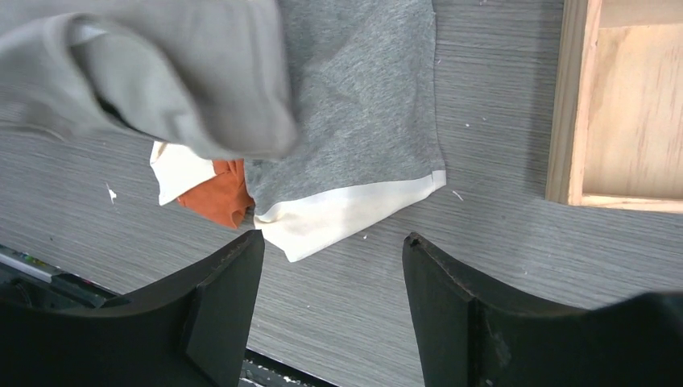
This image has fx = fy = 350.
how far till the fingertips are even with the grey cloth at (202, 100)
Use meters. 0.102 meters.
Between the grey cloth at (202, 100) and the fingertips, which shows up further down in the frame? The fingertips.
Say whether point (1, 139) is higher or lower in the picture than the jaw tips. Higher.
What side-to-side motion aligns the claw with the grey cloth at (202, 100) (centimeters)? 8.0 centimeters to the left.
